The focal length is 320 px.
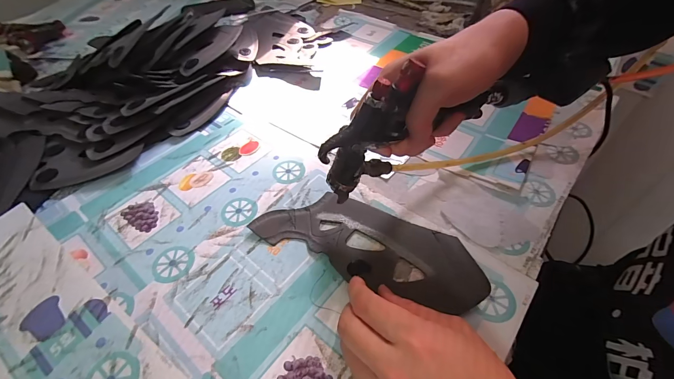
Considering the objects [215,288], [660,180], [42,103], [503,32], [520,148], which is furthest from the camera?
[660,180]

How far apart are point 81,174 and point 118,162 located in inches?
1.69

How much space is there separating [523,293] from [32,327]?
423mm

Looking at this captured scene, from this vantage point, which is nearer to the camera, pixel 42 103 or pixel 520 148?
pixel 520 148

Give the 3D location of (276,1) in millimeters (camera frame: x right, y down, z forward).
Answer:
(-155, -479, 807)

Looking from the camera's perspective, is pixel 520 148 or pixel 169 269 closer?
pixel 169 269

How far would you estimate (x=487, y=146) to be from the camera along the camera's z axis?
42.9cm

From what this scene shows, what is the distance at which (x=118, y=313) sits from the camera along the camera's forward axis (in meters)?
0.263

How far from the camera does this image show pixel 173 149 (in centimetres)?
43.3

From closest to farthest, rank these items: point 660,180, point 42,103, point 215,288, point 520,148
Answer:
point 215,288 < point 520,148 < point 42,103 < point 660,180

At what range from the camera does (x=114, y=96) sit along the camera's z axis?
0.468m

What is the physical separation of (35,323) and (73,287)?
3.5 centimetres

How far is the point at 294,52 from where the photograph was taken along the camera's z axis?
59.5cm

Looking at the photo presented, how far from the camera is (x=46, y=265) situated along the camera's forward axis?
0.973ft

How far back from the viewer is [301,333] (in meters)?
0.273

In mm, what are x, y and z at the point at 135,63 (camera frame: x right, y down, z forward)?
(-308, -193, 484)

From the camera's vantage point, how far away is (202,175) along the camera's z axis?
1.318ft

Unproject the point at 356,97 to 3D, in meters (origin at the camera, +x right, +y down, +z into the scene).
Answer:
(0.031, -0.147, 0.508)

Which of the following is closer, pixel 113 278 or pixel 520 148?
pixel 113 278

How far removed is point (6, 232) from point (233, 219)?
0.227 m

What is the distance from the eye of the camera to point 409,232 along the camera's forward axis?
33.2cm

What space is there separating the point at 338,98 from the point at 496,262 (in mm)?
331

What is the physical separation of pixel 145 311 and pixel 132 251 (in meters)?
0.075
